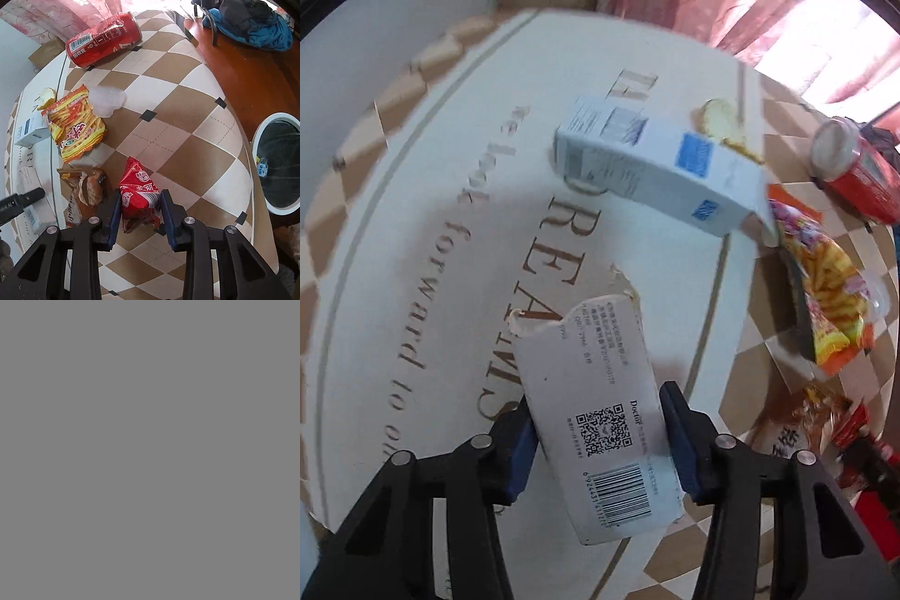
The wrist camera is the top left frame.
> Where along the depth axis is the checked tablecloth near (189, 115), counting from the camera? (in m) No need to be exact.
0.13 m
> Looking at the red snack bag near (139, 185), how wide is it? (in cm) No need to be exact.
3 cm
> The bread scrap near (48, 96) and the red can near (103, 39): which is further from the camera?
The bread scrap
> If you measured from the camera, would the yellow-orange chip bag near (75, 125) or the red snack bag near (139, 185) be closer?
The red snack bag
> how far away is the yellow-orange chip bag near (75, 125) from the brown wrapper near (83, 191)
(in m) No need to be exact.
0.09 m
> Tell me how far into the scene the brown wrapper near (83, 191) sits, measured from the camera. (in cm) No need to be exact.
14 cm
